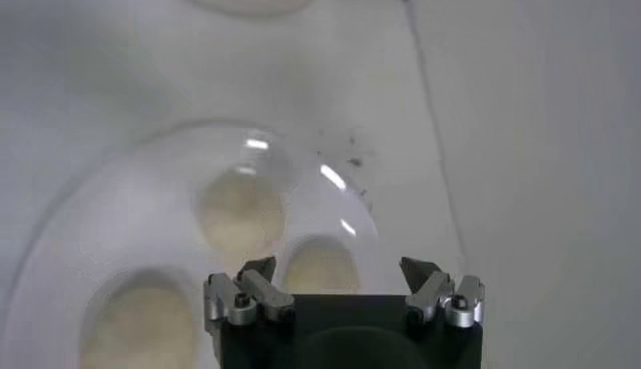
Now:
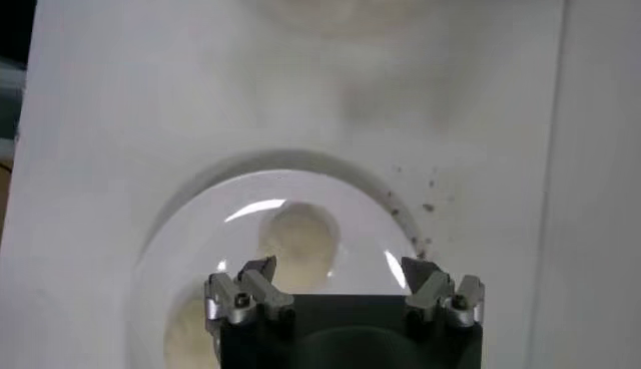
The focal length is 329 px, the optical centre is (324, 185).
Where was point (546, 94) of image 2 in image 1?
[427, 69]
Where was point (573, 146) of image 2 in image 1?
[454, 108]
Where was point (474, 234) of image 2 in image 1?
[398, 183]
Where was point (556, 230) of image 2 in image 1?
[458, 174]
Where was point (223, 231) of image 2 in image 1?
[153, 199]
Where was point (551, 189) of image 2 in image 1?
[447, 141]
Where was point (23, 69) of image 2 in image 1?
out of view
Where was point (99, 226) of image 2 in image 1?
out of view
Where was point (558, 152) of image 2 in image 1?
[445, 113]
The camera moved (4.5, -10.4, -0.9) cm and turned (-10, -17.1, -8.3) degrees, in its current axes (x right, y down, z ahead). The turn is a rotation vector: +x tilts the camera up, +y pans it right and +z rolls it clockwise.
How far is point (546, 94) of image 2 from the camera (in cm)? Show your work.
In image 1: (427, 69)
Lens distortion: small
Without the rotation = (427, 69) rotated by (10, 17.1, 8.3) degrees = (592, 1)
Disparity in y = 1 - 94 = -93 px
Pixels from centre = 1 - 185 = -184 px
Depth = (focal length × move down - pixels from centre × move ahead) / disparity = (329 × (-10.4) - (-184) × (-0.9)) / (-93) = (-3421.6 - 165.6) / (-93) = -3587.2 / (-93) = 38.6 cm
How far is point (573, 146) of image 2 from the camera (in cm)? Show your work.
In image 1: (454, 108)
Lens distortion: small
Without the rotation = (454, 108) rotated by (10, 17.1, 8.3) degrees = (619, 55)
Disparity in y = 55 - 146 = -91 px
Pixels from centre = 55 - 185 = -130 px
Depth = (focal length × move down - pixels from centre × move ahead) / disparity = (329 × (-10.4) - (-130) × (-0.9)) / (-91) = (-3421.6 - 117) / (-91) = -3538.6 / (-91) = 38.9 cm
